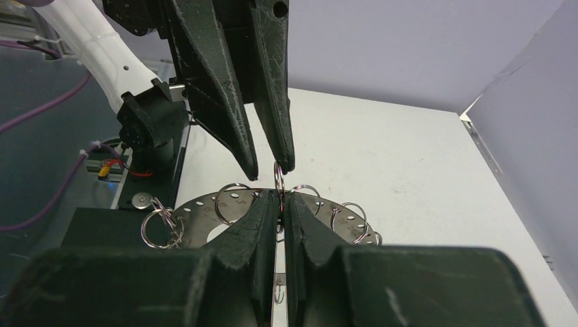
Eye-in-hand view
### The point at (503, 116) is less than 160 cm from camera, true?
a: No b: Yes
b

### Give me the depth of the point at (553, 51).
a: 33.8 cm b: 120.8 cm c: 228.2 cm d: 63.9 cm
d

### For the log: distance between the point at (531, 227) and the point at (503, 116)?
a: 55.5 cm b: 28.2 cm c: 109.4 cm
b

